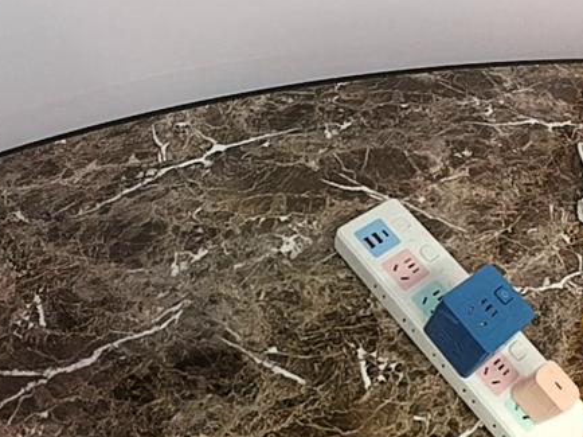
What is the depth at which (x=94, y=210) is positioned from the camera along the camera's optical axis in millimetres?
490

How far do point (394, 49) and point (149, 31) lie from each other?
13.79 inches

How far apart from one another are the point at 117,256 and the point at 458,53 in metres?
0.588

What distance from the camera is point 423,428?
35.4 centimetres

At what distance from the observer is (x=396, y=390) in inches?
14.80

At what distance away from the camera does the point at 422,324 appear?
1.255 feet

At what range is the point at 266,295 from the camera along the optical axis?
43.1 centimetres

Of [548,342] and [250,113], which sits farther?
[250,113]

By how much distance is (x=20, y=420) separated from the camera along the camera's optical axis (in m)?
0.346

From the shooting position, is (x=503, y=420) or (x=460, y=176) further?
(x=460, y=176)

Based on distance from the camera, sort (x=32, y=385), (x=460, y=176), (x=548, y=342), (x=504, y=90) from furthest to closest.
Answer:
(x=504, y=90) → (x=460, y=176) → (x=548, y=342) → (x=32, y=385)

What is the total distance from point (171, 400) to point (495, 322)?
0.274 metres

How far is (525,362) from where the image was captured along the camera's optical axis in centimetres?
35.7

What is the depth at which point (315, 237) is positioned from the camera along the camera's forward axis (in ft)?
1.548

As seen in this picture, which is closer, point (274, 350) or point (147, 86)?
point (274, 350)

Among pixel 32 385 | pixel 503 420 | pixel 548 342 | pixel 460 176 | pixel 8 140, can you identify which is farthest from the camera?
pixel 8 140

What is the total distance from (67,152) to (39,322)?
0.234 meters

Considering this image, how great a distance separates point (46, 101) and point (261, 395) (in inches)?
18.13

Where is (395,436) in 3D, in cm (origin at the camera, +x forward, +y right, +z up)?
(35.1, 8.6, -18.2)

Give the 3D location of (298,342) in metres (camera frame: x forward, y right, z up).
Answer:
(0.404, 0.006, -0.111)

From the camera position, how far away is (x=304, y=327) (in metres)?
0.412

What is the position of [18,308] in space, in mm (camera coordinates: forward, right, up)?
(413, -283, -90)

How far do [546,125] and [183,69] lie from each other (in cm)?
51.8
